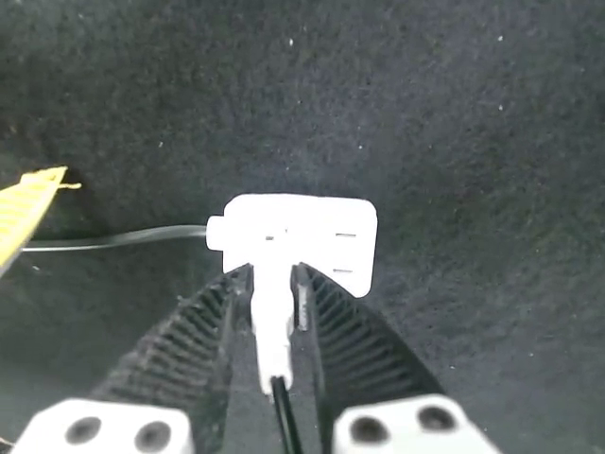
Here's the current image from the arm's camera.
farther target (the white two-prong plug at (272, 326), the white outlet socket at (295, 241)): The white outlet socket
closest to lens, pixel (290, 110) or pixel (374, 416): Pixel (374, 416)
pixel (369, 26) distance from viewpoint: 116mm
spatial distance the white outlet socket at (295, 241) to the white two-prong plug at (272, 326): 34mm
